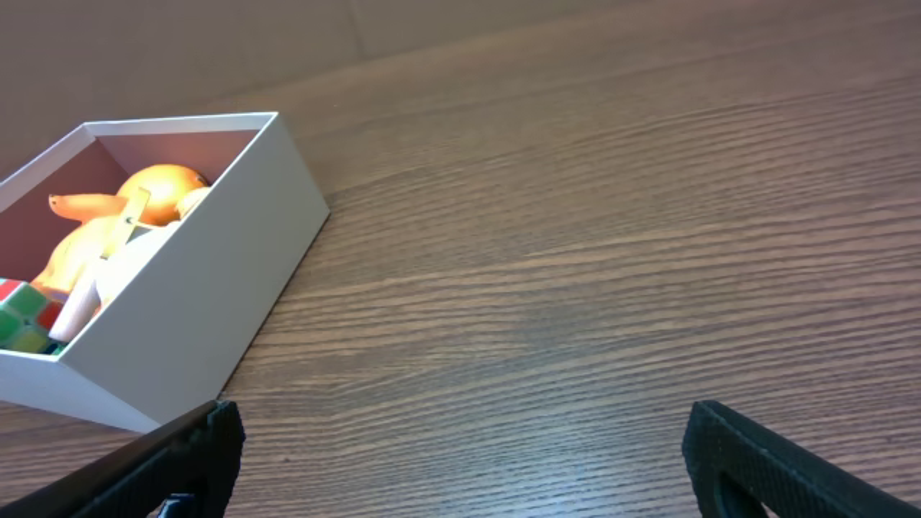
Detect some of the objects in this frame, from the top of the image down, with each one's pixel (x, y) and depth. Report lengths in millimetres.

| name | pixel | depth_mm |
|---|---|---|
| orange toy | [166, 186] | 348 |
| white box | [171, 340] | 241 |

